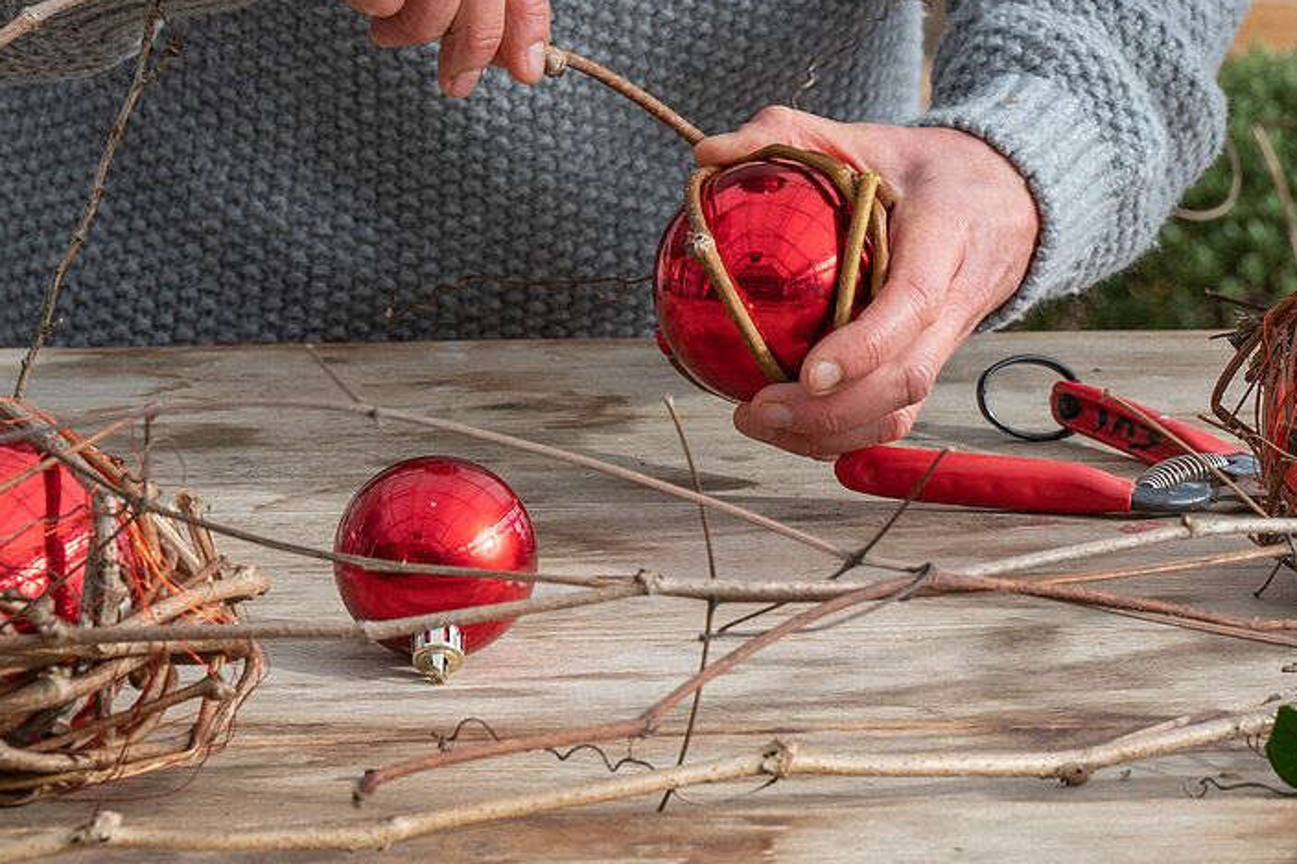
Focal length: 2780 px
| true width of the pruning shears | 2.3 inches |
